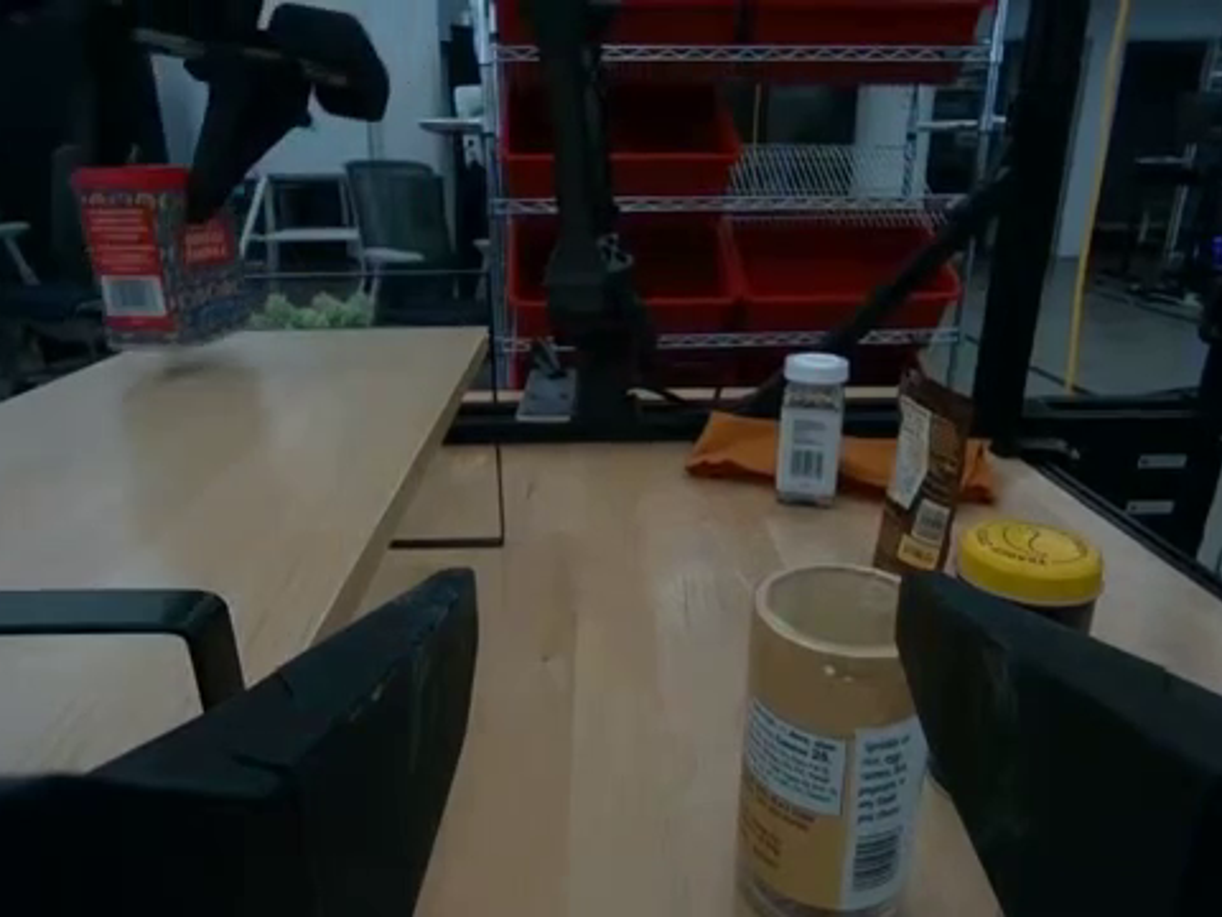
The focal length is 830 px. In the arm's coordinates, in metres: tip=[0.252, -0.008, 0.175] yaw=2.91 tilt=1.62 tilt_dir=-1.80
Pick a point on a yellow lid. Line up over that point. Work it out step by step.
Yellow lid: pixel (1032, 564)
Where the gripper would land: (683, 848)
Offset right in the image ≈ 0.137 m
Offset up in the image ≈ 0.171 m
Image right, in the arm's axes = (cos(yaw), sin(yaw)) = (cos(2.91), sin(2.91)) = (-0.973, 0.230)
Image up, in the arm's axes = (-sin(yaw), cos(yaw)) = (-0.230, -0.973)
Move = offset right * image right + offset up * image up = 0.137 * (-0.973, 0.230) + 0.171 * (-0.230, -0.973) = (-0.173, -0.135) m
Target = tip + move = (0.252, -0.008) + (-0.173, -0.135) = (0.079, -0.143) m
Distance to move = sqrt((-0.173)^2 + (-0.135)^2) = 0.219 m
Lined up to begin with (within 0.02 m)? 0.219 >= 0.02, so no
